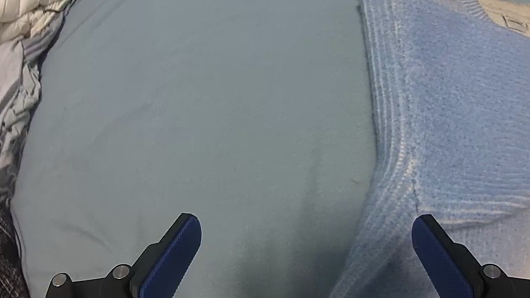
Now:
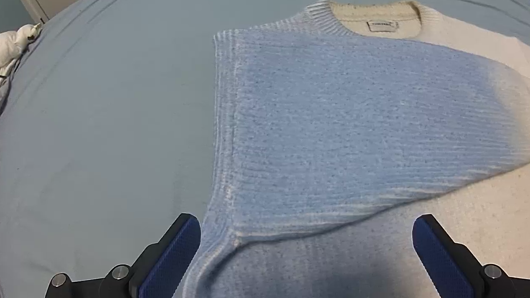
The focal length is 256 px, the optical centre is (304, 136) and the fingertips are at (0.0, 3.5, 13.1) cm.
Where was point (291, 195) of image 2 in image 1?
[469, 180]
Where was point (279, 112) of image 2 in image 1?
[447, 87]
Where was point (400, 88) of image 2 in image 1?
out of view
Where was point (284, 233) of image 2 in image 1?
[468, 222]
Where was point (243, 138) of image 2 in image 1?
[421, 107]
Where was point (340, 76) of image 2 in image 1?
[493, 62]
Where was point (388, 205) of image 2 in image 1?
out of view
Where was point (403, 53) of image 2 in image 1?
out of view
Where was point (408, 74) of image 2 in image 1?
out of view
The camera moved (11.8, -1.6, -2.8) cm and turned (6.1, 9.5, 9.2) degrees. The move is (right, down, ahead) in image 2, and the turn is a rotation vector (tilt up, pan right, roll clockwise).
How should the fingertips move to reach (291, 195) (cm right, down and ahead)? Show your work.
In image 1: (469, 180)
Lens distortion: too large to triangulate
Depth by eye ≈ 22.3 cm
Right of the camera ≈ -1.2 cm
Down from the camera ≈ 5.3 cm
From the fingertips = (right, down, depth) - fingertips = (-1.2, 5.3, 22.3) - (0.0, 3.5, 13.1) = (-1.2, 1.8, 9.2) cm
Between the fingers? no
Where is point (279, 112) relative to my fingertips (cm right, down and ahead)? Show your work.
In image 1: (447, 87)
Lens distortion: too large to triangulate
Depth by eye ≈ 26.3 cm
Right of the camera = (x - centre x) × depth / focal length = (279 - 304) × 26.3 / 256 = -2.6 cm
Down from the camera = (y - centre y) × depth / focal length = (112 - 136) × 26.3 / 256 = -2.5 cm
From the fingertips = (right, down, depth) - fingertips = (-2.6, -2.5, 26.3) - (0.0, 3.5, 13.1) = (-2.6, -6.0, 13.2) cm
Between the fingers? no
